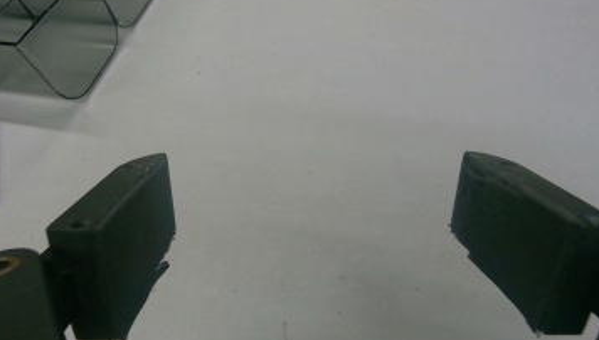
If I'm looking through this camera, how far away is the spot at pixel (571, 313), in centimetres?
7.0 cm.
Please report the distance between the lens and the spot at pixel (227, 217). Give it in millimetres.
156 mm.
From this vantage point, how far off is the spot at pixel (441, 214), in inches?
6.0 in.
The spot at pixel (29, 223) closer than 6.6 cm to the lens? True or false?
False.
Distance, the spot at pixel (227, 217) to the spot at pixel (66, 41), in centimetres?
12.4 cm.
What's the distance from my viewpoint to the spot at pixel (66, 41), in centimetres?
18.0 cm.
